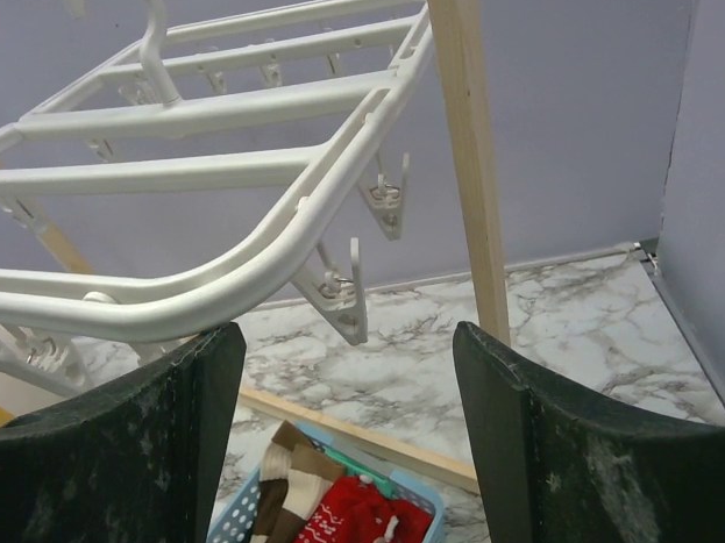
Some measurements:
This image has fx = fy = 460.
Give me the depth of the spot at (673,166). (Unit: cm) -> 62.1
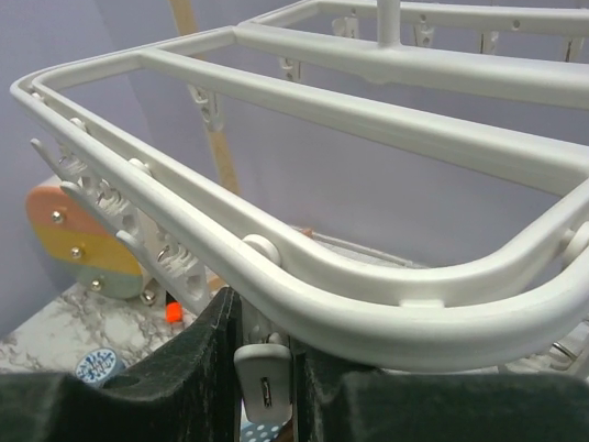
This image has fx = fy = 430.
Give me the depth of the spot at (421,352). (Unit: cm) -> 8.1
